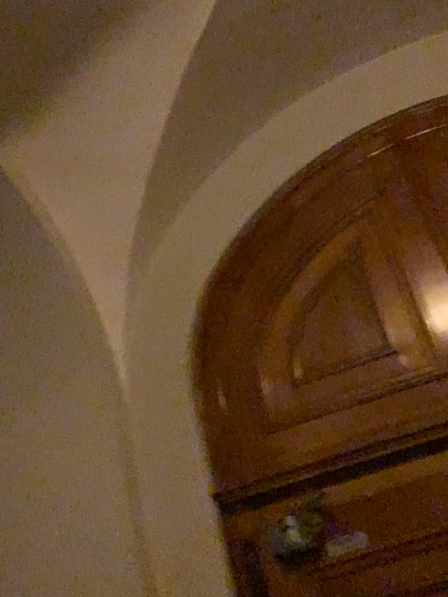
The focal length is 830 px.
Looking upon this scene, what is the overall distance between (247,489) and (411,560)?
2.60 ft

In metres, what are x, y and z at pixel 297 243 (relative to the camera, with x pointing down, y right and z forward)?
(-0.28, 0.37, 4.14)

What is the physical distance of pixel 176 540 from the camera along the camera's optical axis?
12.4 feet

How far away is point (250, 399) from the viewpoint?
394 centimetres

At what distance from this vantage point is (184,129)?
412 cm

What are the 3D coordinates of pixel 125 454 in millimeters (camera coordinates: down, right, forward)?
(726, -460, 3907)

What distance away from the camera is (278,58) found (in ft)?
13.4

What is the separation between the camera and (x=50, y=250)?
13.3ft

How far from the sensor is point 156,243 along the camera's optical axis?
172 inches

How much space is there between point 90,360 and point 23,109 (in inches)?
48.6

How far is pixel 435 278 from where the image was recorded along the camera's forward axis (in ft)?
12.5

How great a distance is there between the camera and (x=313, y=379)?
3.87 m

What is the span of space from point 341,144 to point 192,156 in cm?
77

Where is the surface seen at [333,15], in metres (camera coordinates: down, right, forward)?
(-1.34, 0.52, 3.92)

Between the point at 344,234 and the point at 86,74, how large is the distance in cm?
144

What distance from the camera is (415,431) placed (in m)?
3.61
